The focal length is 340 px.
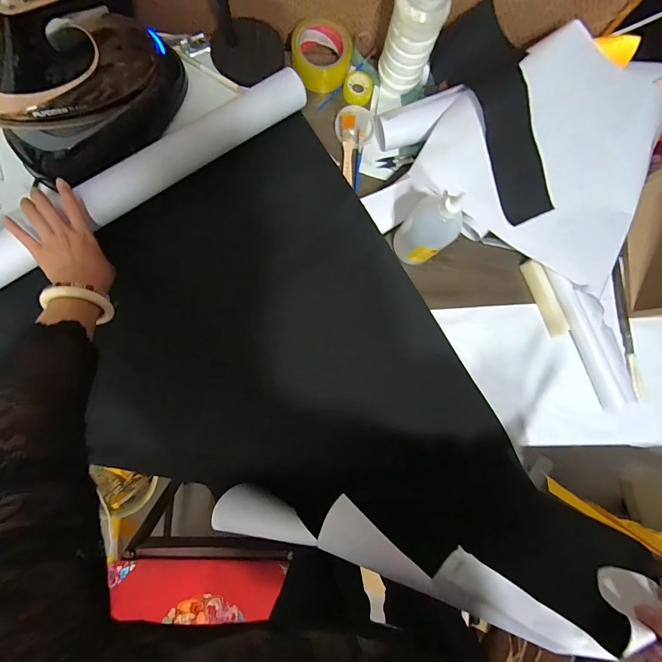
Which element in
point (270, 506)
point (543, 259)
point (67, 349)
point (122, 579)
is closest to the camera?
point (67, 349)

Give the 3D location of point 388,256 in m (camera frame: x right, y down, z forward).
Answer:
(0.104, -0.129, 0.609)

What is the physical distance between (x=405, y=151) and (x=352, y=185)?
0.120 metres

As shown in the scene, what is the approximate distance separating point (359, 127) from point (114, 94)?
0.395 meters

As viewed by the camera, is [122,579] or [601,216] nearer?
[601,216]

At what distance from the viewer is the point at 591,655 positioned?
0.272 meters

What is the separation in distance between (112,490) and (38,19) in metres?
1.186

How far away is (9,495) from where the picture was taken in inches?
9.40

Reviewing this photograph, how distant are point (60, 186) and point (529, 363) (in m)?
0.813

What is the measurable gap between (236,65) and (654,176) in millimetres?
763

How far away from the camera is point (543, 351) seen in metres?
0.638

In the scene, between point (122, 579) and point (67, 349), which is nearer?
point (67, 349)

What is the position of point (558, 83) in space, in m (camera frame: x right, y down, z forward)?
(0.364, -0.393, 0.556)

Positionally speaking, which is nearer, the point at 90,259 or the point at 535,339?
the point at 90,259

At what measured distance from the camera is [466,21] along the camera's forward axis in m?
0.577

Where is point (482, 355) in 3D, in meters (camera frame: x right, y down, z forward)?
(0.286, 0.049, 0.635)

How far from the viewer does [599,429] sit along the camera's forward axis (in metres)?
0.665

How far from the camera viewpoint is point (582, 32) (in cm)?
53.1

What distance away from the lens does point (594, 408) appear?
0.657 metres

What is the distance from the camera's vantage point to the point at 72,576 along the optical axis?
210 millimetres

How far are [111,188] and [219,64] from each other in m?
0.300

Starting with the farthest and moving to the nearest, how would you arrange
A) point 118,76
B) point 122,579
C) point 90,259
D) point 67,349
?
1. point 122,579
2. point 118,76
3. point 90,259
4. point 67,349

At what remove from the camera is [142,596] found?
795 mm
